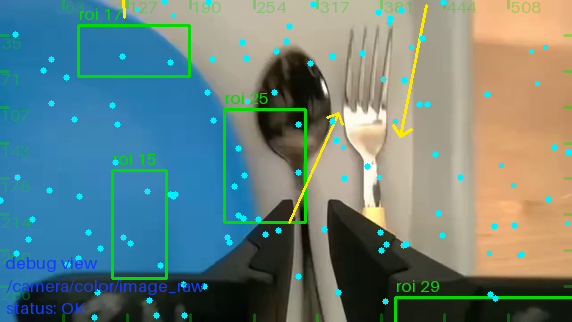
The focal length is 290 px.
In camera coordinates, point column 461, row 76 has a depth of 0.154 meters.
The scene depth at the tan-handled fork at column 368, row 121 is 0.169 meters.
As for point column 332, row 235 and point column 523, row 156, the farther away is point column 523, row 156.
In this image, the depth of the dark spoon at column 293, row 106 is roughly 0.154 meters.
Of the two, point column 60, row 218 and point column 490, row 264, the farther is point column 490, row 264.
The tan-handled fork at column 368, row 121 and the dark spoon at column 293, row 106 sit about 0.047 meters from each other.
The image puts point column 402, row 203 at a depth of 0.166 meters.
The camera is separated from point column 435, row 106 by 0.156 meters.
